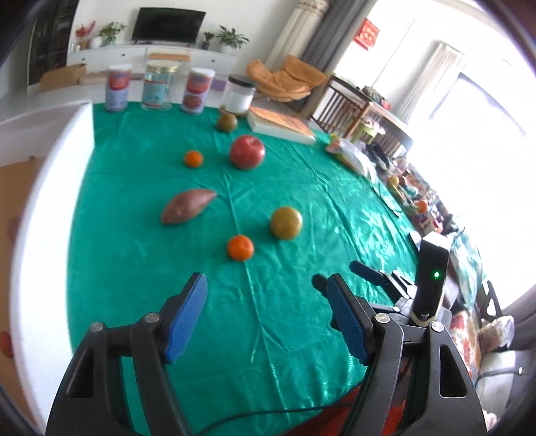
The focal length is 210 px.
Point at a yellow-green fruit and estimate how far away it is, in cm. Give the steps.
Location: (285, 223)
Endpoints: (282, 239), (290, 207)
Size in the image = √((290 − 282)² + (239 − 207)²) = 33 px
Actual size ≈ 4.7 cm
Depth = focal length × actual size ÷ size in the image = 210 × 4.7 ÷ 33 = 29.9 cm
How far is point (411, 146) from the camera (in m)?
2.498
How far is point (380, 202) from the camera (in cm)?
55.3
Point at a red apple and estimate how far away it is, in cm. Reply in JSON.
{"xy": [248, 152], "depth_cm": 35.3}
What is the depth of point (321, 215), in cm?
39.6
